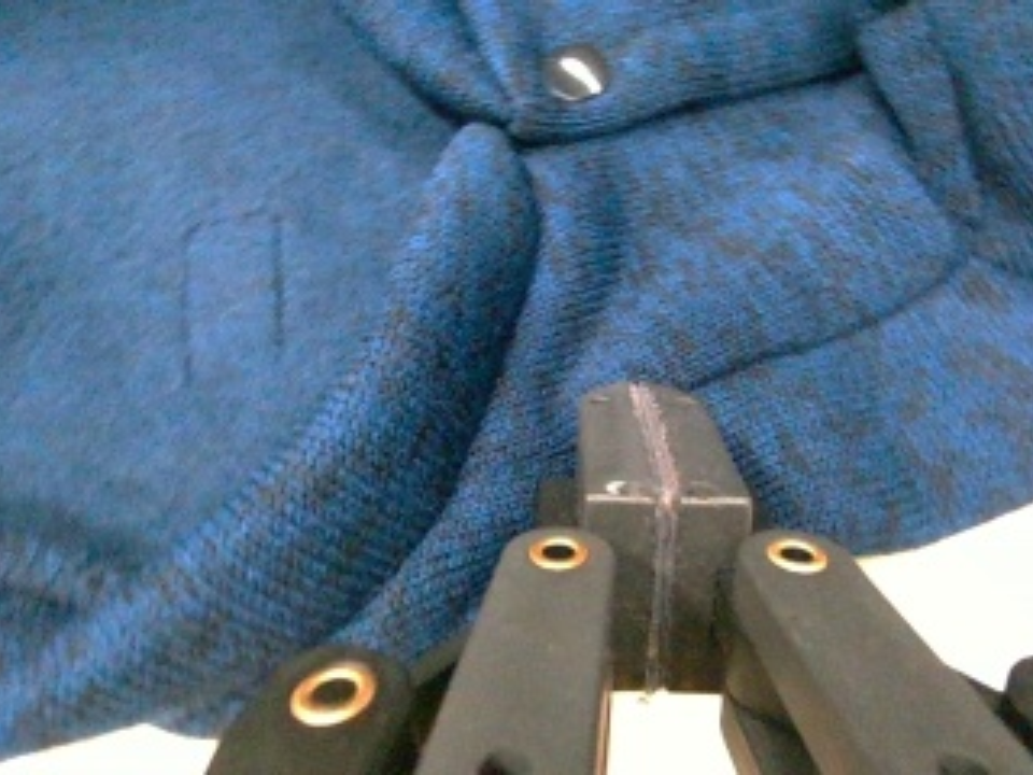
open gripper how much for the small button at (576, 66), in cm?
1.2
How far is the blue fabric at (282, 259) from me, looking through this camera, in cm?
12.1
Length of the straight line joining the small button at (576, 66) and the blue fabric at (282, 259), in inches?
2.6
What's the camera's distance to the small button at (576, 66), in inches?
5.2
